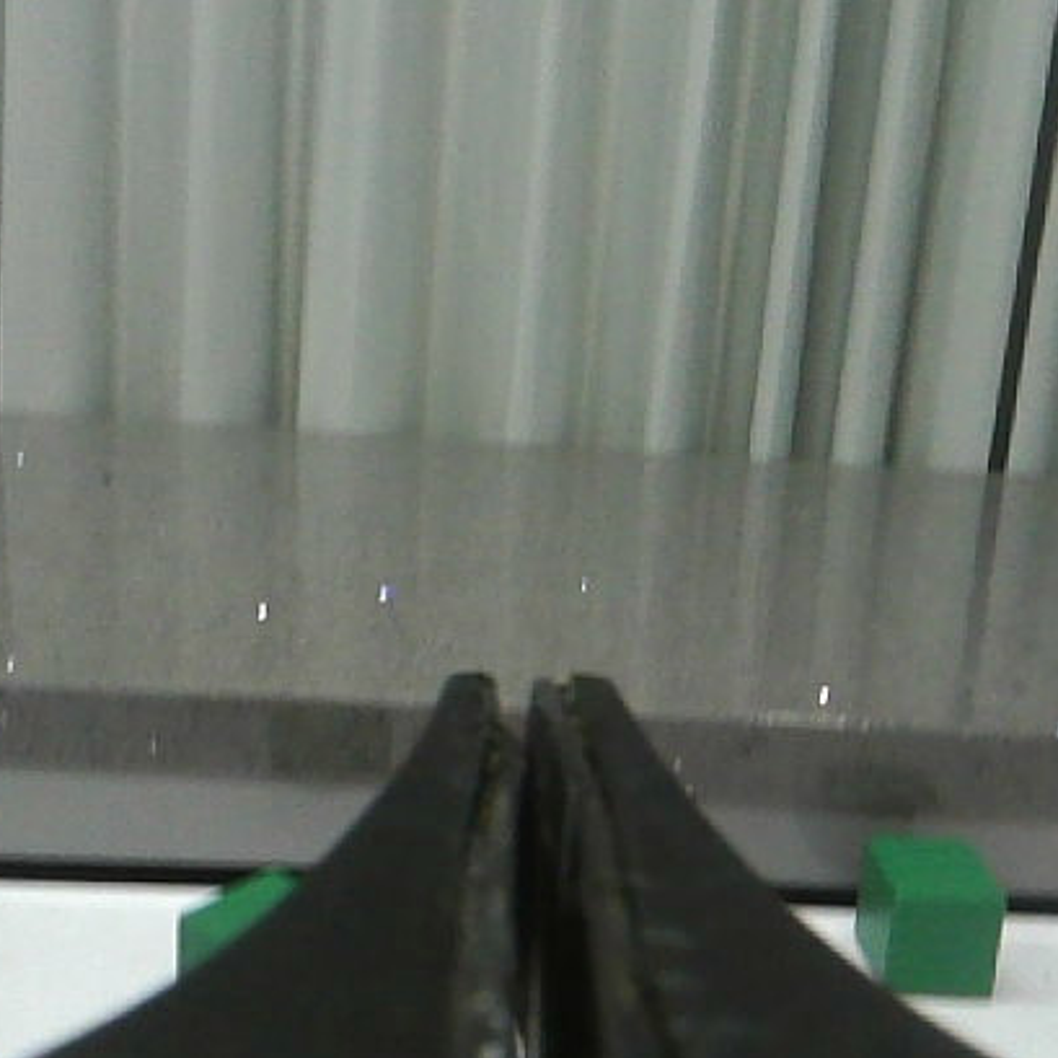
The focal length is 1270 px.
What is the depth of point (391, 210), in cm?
116.8
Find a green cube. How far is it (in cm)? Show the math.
Position in the image: (929, 896)
Endpoints: (924, 991), (936, 839)
Size in the image = sqrt((936 - 924)^2 + (991 - 839)^2) = 152 px
Actual size ≈ 6.6 cm
Depth = focal length * actual size / size in the image = 1270 * 6.6 / 152 = 55.1 cm
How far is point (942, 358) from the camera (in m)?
1.225
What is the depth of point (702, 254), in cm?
118.1
